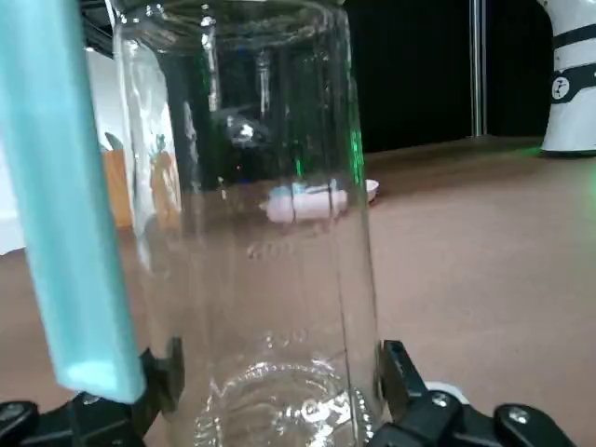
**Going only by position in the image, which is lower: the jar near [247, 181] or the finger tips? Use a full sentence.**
The finger tips are lower in the image.

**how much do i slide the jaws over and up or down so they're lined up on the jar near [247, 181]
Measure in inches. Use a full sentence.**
You point straight at the jar near [247, 181] after moving 0.3 inches left and 2.8 inches up.

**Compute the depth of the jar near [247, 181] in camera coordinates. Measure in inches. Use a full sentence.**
Relative to the camera, the jar near [247, 181] sits at a depth of 4.6 inches.

